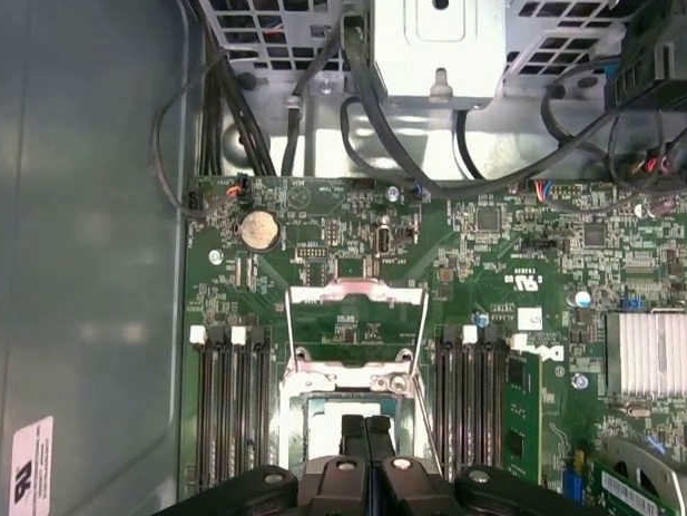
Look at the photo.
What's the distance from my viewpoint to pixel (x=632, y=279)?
about 9.4 in
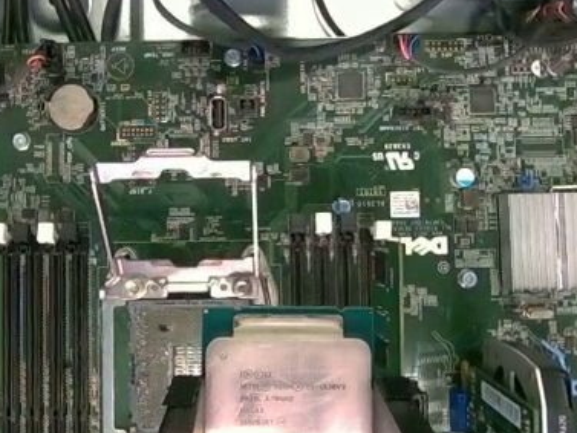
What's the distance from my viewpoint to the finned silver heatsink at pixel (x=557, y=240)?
about 10.3 in
